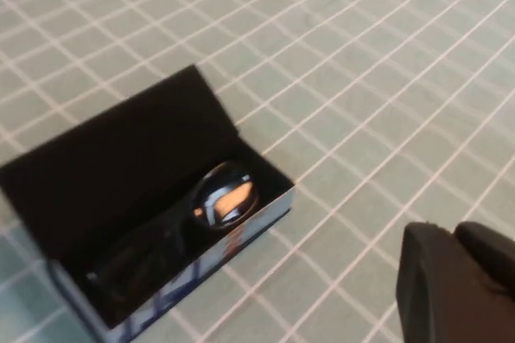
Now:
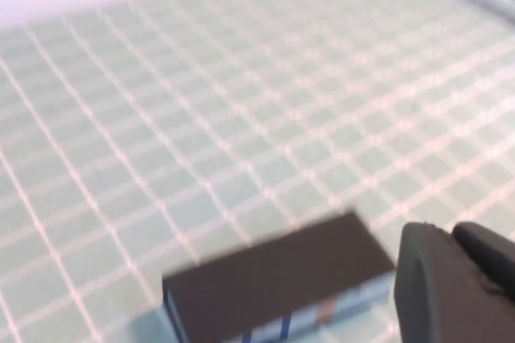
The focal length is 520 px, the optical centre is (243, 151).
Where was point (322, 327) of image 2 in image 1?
[222, 259]
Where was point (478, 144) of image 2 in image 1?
[369, 46]
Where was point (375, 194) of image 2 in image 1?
[269, 112]
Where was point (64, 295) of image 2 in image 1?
out of view
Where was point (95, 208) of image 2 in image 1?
out of view
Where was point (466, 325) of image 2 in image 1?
on the gripper
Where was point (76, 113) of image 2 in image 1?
out of view
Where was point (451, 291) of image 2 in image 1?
on the gripper
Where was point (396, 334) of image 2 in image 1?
[297, 253]
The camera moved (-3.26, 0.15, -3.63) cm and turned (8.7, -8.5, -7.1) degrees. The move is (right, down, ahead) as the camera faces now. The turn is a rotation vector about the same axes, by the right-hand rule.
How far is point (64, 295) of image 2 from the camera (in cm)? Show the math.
Same point in image 1: out of view, so can't triangulate
Estimated depth ~ 40.4 cm
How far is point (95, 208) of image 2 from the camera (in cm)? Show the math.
Same point in image 1: out of view, so can't triangulate
Estimated depth ~ 46.6 cm
